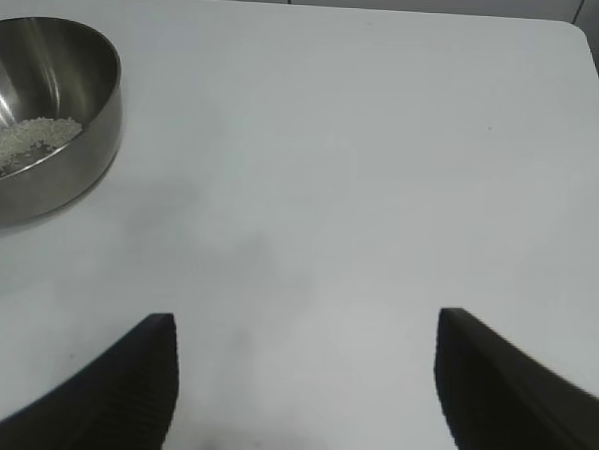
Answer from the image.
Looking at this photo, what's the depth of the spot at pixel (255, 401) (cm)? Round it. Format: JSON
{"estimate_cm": 32}
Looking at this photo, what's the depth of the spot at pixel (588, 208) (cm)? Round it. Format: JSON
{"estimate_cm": 43}
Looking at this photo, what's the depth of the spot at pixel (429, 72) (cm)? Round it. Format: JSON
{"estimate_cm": 55}
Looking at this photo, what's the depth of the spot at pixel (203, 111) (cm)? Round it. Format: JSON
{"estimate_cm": 51}
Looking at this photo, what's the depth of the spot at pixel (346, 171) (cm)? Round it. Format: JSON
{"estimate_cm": 45}
